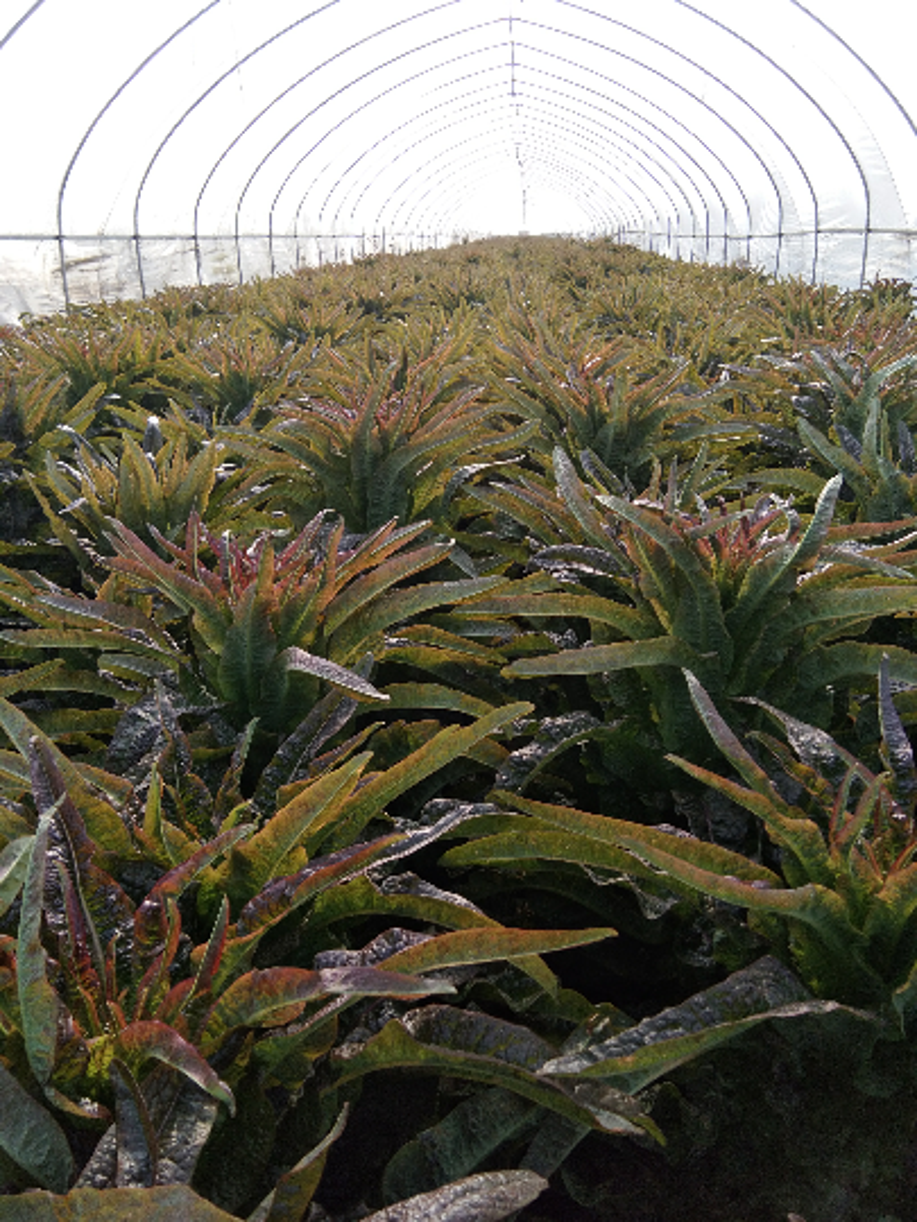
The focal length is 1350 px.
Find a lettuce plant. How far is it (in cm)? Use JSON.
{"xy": [376, 442], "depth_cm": 230.3}
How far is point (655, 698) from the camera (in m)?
2.016
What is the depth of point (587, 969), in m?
1.942
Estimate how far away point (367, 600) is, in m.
2.027
